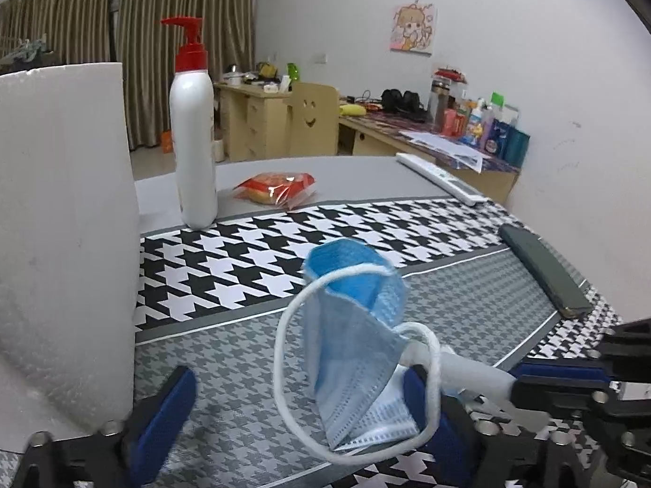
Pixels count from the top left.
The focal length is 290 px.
the black phone located at (527,247) range from camera: 27.9 cm
true length of the red snack packet located at (287,190): 8.6 cm
the red snack packet located at (287,190) depth (from camera): 28.5 cm
